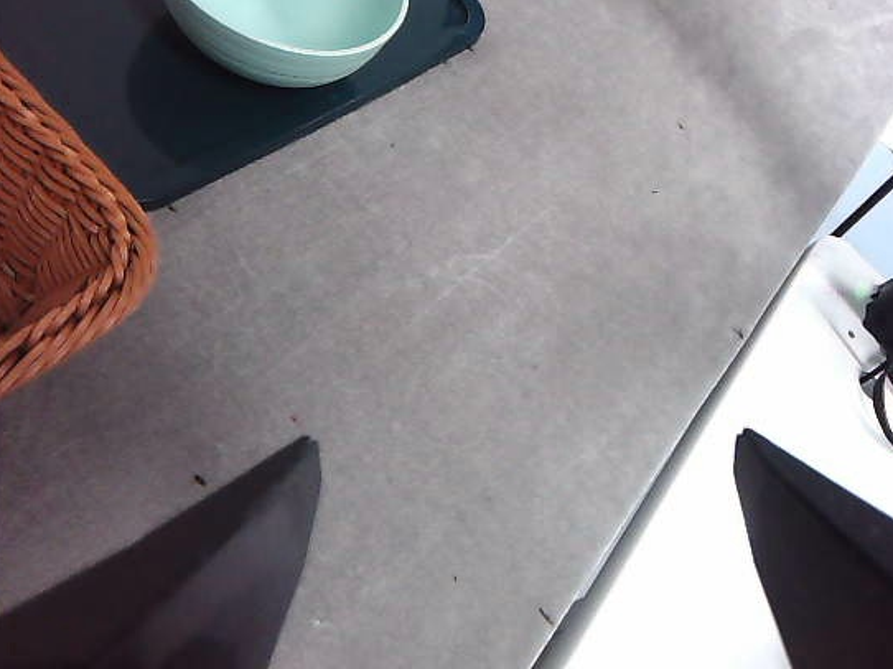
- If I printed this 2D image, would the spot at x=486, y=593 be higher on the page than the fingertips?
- No.
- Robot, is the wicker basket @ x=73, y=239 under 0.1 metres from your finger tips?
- No.
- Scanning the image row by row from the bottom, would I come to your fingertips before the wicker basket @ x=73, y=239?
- Yes.
